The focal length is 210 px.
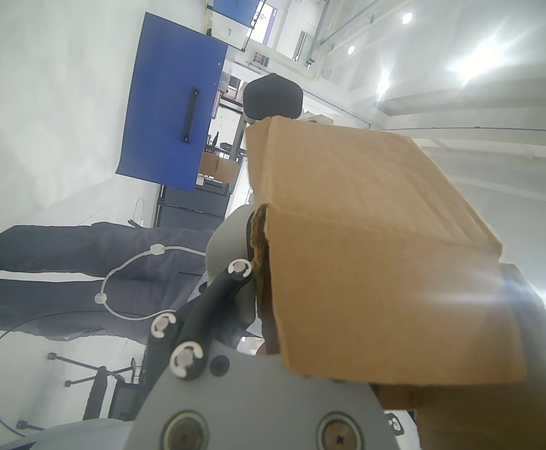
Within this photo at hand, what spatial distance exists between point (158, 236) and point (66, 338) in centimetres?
46.4

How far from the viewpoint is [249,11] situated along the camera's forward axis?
3579 millimetres

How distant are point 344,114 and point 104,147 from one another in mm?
6302

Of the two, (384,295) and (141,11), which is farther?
(141,11)

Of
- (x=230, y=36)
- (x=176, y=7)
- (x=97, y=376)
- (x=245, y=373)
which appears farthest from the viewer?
(x=230, y=36)

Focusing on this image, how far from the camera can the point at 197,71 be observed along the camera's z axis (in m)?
0.499

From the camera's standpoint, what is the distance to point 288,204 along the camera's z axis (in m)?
0.078

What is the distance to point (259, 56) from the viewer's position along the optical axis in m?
4.679

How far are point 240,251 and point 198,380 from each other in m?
0.060

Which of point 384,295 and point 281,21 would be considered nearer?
point 384,295

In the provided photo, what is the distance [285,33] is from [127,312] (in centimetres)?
682.2

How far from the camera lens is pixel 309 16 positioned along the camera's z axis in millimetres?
4859

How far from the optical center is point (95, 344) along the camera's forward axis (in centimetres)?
199.0

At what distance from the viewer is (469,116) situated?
3670mm

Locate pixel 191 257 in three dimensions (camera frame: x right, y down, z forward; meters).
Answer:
(-0.291, 0.128, 0.803)

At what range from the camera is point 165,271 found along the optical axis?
30.19 inches

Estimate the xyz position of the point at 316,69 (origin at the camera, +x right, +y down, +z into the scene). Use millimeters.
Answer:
(1298, -3954, 5045)

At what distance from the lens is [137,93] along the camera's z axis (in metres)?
0.462

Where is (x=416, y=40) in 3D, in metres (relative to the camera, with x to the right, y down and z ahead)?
(2.982, -3.640, 3.669)

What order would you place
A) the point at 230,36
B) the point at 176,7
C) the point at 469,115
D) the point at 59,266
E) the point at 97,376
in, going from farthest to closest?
the point at 230,36, the point at 469,115, the point at 176,7, the point at 97,376, the point at 59,266

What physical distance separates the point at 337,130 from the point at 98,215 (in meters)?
2.305

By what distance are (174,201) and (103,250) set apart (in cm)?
361.3
